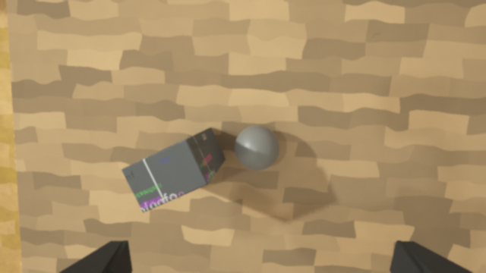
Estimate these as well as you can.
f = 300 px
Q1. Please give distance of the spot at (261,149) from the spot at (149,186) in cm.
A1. 8.1

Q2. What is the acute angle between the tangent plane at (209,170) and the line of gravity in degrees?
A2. 0

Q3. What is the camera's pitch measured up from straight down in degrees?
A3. 8

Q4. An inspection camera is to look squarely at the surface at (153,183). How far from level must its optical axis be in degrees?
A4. 90

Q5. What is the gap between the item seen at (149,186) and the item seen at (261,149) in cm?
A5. 1.2

